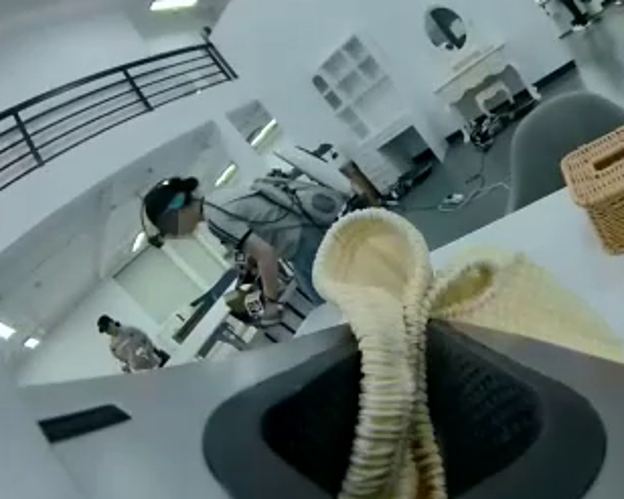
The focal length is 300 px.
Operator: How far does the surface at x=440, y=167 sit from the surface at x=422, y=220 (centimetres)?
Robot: Approximately 83 cm.
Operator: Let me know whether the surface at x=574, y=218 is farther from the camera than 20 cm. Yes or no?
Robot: Yes
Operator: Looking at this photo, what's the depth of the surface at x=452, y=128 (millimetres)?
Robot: 3037 mm.
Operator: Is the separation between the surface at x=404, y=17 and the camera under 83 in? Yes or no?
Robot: No
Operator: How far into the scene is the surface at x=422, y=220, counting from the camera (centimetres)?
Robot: Its depth is about 235 cm.
